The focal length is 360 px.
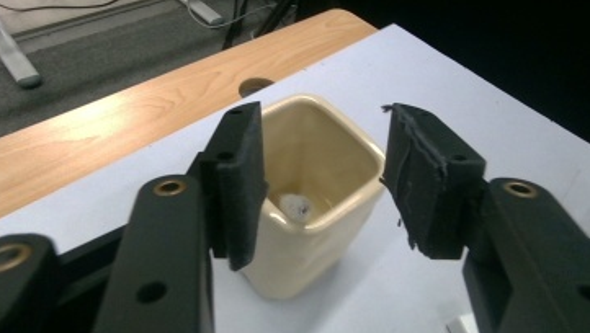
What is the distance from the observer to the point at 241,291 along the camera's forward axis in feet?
0.81

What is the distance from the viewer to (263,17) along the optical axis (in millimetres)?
1690

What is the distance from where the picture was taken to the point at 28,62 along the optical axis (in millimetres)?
1189

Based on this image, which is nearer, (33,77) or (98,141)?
(98,141)

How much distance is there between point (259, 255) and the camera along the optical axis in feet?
0.67

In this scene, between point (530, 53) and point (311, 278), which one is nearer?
point (311, 278)

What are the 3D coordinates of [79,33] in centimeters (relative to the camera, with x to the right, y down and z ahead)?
(-84.8, -52.4, 140.3)

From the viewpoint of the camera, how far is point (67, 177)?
0.998 ft

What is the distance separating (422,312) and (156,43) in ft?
4.88

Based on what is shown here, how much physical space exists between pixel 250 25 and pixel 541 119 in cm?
144.0

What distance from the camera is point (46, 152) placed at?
1.038 feet

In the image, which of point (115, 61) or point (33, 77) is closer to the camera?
point (33, 77)

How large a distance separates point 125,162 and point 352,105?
23.4 cm

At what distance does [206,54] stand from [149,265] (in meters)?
1.51

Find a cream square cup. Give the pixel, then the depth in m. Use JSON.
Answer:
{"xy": [316, 191], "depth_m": 0.269}

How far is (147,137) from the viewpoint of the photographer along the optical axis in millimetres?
345

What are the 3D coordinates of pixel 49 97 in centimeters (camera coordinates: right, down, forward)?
(-80.4, -22.8, 117.3)

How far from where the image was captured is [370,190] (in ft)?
0.60
